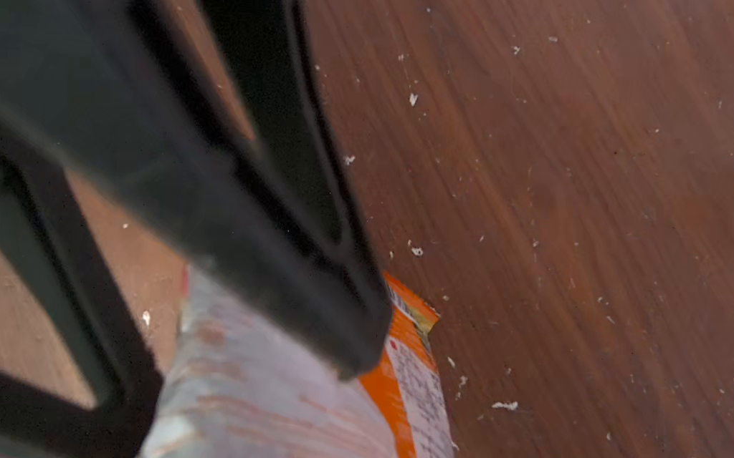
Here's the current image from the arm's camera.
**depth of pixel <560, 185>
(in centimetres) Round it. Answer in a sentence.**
The z-distance from the camera to pixel <560, 185> is 27 centimetres.

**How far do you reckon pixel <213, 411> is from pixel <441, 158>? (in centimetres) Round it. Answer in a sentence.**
In the real scene, pixel <213, 411> and pixel <441, 158> are separated by 22 centimetres, point to point.

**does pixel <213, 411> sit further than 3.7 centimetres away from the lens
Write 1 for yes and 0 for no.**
1

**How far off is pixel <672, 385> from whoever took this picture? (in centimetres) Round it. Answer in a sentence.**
The distance from the camera to pixel <672, 385> is 24 centimetres.

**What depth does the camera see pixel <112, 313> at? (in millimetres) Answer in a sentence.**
The camera is separated from pixel <112, 313> by 92 millimetres.

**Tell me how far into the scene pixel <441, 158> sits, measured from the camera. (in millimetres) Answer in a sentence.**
Pixel <441, 158> has a depth from the camera of 270 millimetres.

